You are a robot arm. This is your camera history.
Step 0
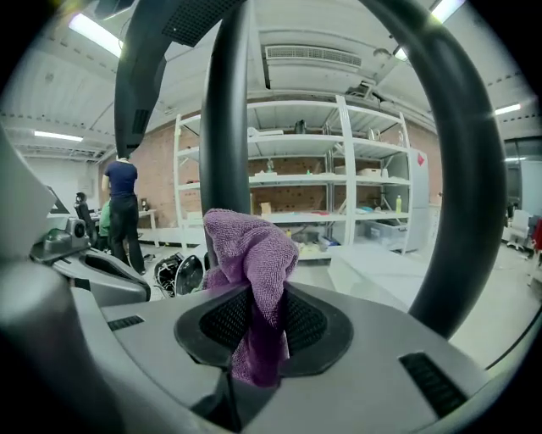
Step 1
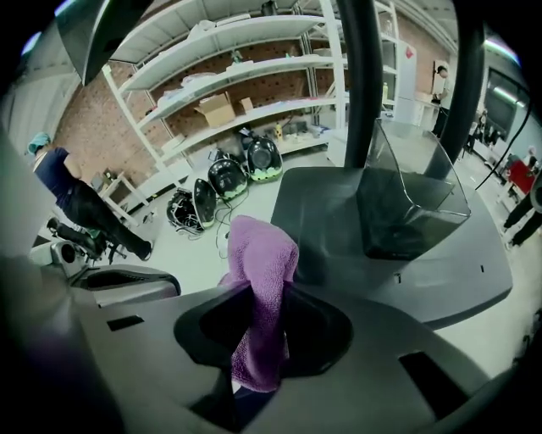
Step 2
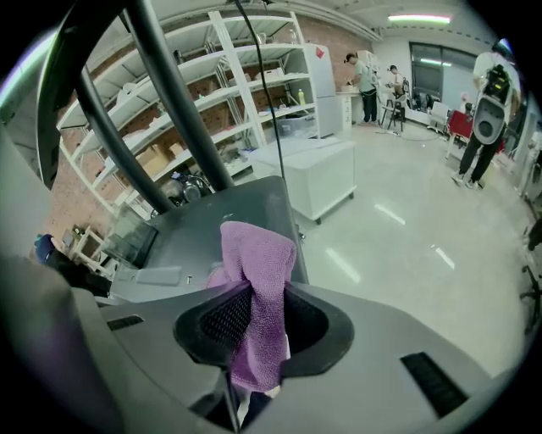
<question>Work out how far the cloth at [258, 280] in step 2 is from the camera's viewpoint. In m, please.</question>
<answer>Maybe 0.09 meters.</answer>
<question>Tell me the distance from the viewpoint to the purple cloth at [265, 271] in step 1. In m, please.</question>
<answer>Approximately 0.09 meters.</answer>
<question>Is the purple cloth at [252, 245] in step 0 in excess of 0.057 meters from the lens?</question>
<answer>Yes</answer>
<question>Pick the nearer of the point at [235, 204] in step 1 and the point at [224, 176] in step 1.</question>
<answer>The point at [224, 176] in step 1 is closer.</answer>
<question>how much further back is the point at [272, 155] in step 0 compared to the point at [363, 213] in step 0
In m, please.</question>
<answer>Approximately 0.54 meters.</answer>
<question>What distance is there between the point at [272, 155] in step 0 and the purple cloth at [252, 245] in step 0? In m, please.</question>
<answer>I get 1.97 meters.</answer>
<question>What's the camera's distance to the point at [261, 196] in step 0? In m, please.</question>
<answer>1.96 meters from the camera.</answer>
